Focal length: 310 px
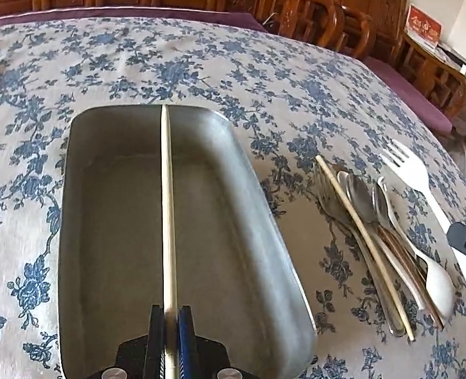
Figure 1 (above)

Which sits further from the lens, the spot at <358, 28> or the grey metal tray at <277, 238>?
the spot at <358, 28>
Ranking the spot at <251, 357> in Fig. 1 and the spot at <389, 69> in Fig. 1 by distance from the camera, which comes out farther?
the spot at <389, 69> in Fig. 1
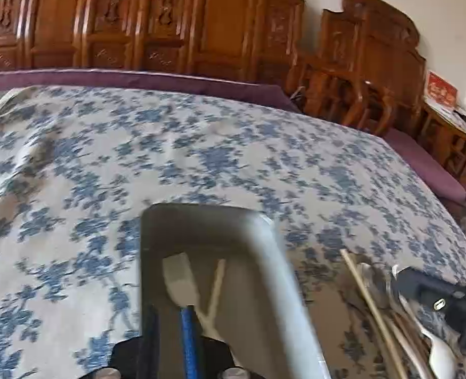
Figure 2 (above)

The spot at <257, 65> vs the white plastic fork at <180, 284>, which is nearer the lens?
the white plastic fork at <180, 284>
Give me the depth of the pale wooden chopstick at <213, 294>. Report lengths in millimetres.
about 265 millimeters
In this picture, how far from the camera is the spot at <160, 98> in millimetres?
about 634 millimeters
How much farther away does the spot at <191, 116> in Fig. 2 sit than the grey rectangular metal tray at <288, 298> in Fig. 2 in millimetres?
about 349 millimeters
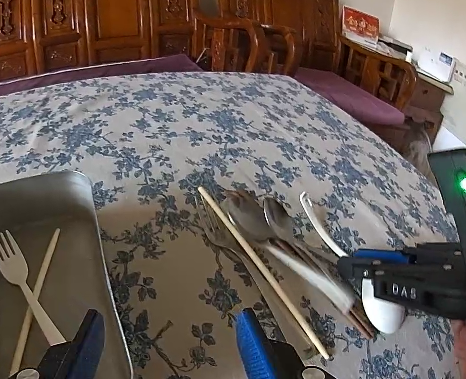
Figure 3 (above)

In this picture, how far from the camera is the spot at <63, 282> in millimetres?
about 213 millimeters
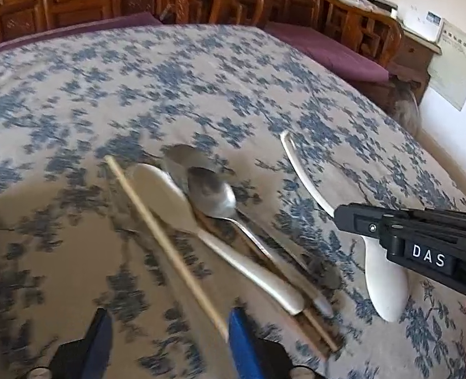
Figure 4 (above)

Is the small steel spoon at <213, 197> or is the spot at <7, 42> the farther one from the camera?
the spot at <7, 42>
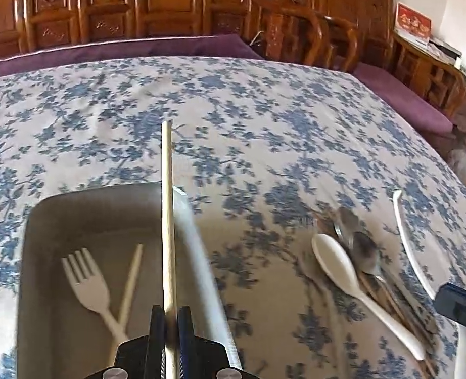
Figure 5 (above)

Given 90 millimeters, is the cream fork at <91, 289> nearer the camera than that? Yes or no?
no
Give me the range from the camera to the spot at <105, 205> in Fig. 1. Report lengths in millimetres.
about 222 millimeters
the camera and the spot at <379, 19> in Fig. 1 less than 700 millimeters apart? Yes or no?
no
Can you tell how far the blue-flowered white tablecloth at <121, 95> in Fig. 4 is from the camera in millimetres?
about 343 millimeters
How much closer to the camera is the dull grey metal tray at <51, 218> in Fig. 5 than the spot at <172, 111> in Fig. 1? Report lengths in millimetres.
35 millimeters
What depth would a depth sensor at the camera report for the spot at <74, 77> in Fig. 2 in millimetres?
about 1002 millimeters
